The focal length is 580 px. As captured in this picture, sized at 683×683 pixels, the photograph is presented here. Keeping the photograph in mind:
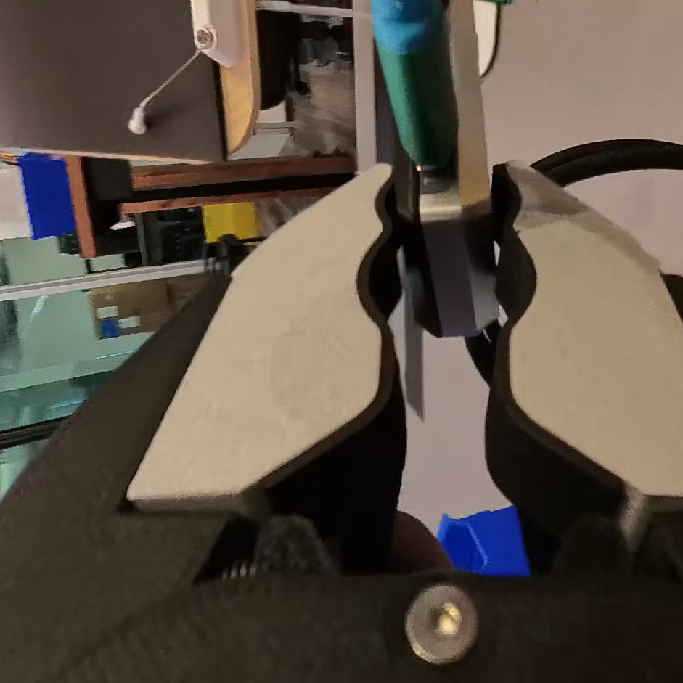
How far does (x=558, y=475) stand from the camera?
6.8 centimetres

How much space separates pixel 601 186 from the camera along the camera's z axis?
0.925 ft

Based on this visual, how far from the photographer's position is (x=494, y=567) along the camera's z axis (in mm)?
295

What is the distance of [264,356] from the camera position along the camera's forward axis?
8.4 cm

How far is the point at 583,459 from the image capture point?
0.066m

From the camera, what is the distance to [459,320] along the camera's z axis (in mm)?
116

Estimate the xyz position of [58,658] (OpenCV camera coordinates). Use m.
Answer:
(-0.023, 0.026, 0.062)

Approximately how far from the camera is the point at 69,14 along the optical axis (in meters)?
0.380

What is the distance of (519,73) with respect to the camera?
326mm

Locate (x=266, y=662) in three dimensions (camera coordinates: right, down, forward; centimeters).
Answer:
(-0.5, 2.5, 5.5)

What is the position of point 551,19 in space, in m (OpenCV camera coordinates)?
(0.118, -0.180, 0.285)

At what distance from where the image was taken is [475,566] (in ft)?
1.167
